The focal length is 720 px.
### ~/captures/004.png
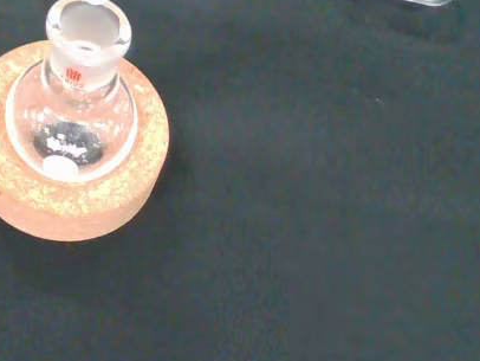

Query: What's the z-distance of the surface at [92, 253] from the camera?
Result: 0.294 meters
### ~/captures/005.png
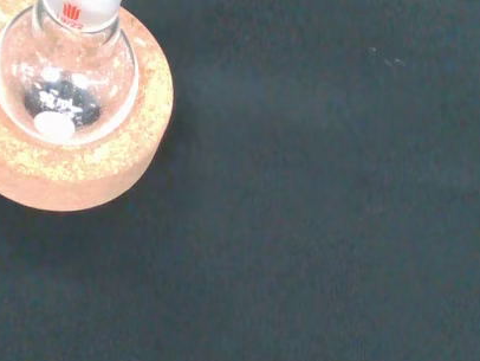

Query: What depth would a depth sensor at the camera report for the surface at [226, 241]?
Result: 0.283 meters
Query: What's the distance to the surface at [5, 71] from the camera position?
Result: 0.241 meters
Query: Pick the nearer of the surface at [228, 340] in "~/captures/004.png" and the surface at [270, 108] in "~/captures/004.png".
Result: the surface at [228, 340] in "~/captures/004.png"
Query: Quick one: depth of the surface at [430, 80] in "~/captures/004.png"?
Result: 0.385 meters
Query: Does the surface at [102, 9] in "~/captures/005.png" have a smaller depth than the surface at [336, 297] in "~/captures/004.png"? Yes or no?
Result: yes
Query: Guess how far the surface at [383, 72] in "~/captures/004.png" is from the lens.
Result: 0.378 meters
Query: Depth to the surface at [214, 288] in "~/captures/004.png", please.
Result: 0.304 meters
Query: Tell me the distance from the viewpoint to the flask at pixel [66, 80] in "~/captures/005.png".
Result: 0.236 meters
